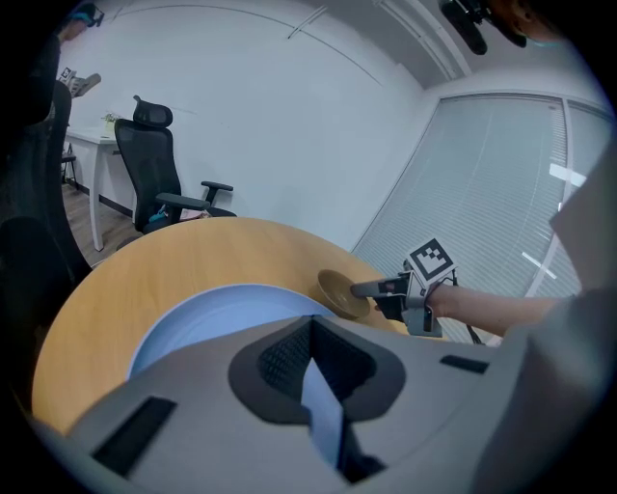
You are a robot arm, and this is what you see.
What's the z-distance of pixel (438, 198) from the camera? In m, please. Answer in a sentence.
The z-distance from the camera to pixel (438, 198) is 0.714 m.
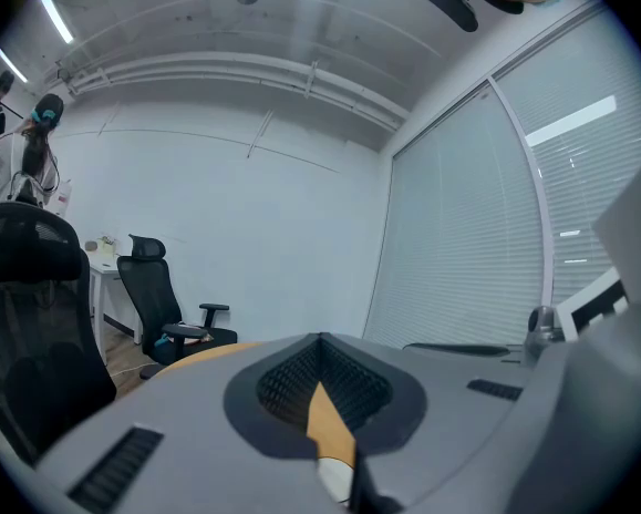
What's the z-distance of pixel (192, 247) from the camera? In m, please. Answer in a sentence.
The z-distance from the camera to pixel (192, 247) is 1.192 m.
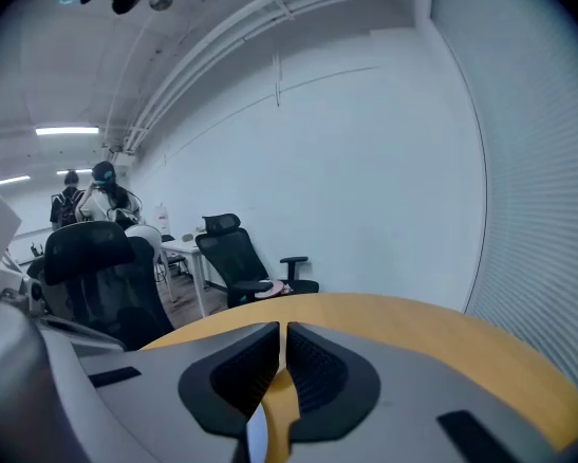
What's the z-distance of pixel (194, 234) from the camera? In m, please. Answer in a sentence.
The z-distance from the camera to pixel (194, 234) is 1.751 m.
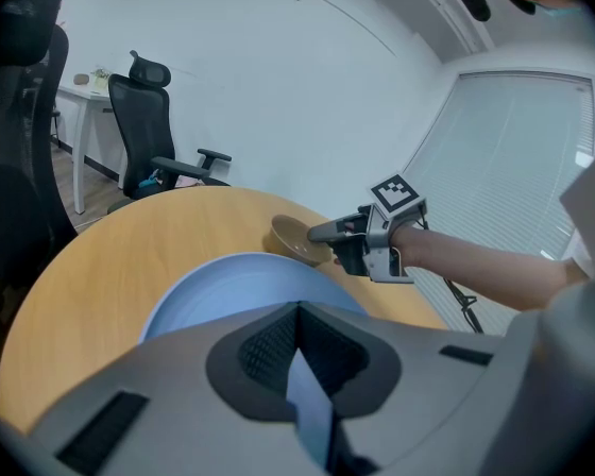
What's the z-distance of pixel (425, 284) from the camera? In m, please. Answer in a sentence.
The z-distance from the camera to pixel (425, 284) is 0.676 m.
